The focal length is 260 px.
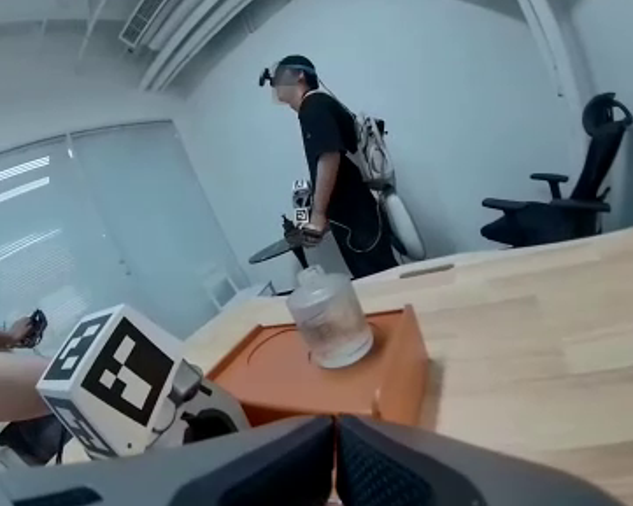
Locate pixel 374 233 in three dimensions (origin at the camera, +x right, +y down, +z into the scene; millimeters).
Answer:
(267, -92, 1209)

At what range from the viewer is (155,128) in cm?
235.1

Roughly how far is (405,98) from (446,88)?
11.45 inches

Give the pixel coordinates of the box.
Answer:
(383, 363)

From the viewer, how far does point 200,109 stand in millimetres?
2502

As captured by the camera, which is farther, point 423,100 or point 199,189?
point 199,189

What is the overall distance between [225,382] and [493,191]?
2035 mm

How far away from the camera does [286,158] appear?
7.461 ft

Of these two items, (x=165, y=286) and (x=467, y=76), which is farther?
(x=165, y=286)

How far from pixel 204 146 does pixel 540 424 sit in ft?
10.02

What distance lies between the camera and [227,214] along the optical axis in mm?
2711

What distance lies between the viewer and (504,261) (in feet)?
1.41

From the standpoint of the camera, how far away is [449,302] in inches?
15.28

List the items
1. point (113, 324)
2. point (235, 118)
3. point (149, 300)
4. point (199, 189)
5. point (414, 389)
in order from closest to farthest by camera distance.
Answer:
point (113, 324) < point (414, 389) < point (149, 300) < point (235, 118) < point (199, 189)

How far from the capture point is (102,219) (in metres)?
1.87

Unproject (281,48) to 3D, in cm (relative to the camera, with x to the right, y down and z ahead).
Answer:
(-31.2, -174.0, 198.5)

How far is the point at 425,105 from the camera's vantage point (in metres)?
1.69

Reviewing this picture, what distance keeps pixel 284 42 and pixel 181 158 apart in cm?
147.0
